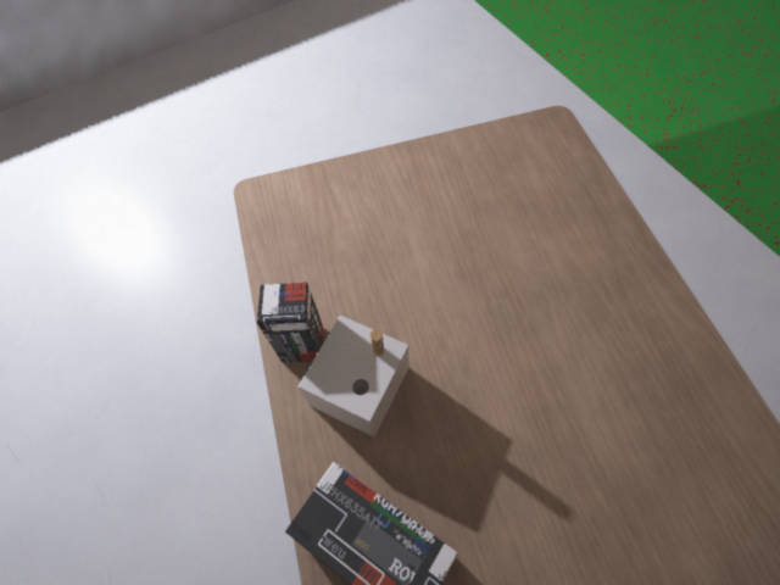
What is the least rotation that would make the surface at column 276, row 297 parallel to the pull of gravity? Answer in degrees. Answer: 90
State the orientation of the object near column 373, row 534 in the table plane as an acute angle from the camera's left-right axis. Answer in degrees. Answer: 34
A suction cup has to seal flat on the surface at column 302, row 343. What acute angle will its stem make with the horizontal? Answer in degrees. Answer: 0
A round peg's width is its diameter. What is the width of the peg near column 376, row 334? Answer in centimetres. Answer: 1
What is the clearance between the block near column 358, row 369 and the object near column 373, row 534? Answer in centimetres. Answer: 4
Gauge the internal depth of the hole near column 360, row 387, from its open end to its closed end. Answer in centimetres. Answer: 2
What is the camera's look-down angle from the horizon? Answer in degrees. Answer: 62
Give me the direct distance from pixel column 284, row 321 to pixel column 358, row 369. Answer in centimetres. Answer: 7
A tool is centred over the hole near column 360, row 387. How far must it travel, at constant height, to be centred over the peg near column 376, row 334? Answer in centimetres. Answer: 3
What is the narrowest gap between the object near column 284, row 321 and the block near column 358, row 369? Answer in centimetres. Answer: 1
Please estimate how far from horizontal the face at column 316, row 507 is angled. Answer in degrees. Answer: 0
